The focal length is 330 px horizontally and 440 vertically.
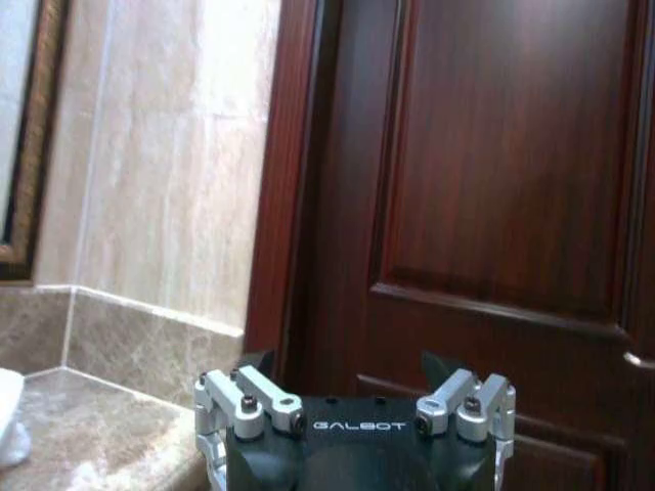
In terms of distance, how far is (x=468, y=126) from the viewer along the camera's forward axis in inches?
24.80

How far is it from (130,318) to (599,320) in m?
0.843

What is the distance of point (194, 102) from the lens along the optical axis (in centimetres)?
65.8

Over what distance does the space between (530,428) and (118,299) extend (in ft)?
2.578

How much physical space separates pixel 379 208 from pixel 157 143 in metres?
0.455

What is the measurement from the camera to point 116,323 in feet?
2.098

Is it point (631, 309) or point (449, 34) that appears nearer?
point (631, 309)

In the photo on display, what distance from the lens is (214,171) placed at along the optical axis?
0.636 m

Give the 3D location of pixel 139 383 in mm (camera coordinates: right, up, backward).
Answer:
(-361, -185, -618)

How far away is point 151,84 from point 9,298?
381 mm

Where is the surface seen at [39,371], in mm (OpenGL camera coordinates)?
(-546, -169, -616)

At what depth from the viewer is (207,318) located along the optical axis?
1.999 feet

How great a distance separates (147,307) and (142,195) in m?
0.168

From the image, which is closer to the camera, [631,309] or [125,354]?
[631,309]

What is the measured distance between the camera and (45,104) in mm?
581

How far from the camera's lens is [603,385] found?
0.561 metres

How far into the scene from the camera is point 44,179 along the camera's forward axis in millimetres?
593

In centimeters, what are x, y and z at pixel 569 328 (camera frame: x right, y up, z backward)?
(40.9, -10.2, -57.6)

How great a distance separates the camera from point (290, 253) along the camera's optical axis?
1.897ft

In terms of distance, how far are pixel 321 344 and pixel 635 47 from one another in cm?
67.8
